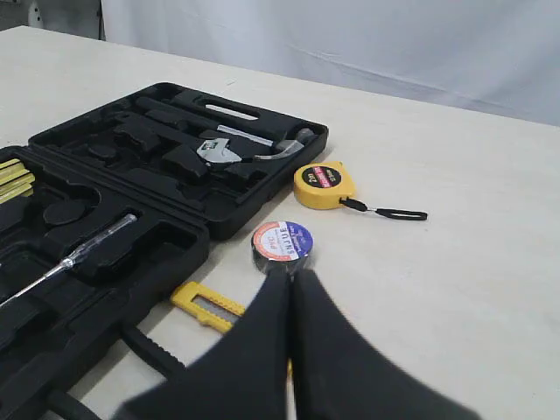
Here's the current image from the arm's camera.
A straight line from the yellow-black utility knife @ (207, 303) to the yellow tape measure @ (321, 184) would be 17.5 centimeters long.
A straight line from the point at (192, 52) to the black tape roll @ (282, 244) would be 80.9 centimeters long.
A straight line from the point at (92, 137) to the point at (452, 21) would be 70.0 centimeters long.
A straight line from the point at (267, 164) to the point at (364, 355) would be 38.6 centimeters long.
A straight line from the point at (115, 159) to the point at (144, 373) would be 23.5 centimeters long.
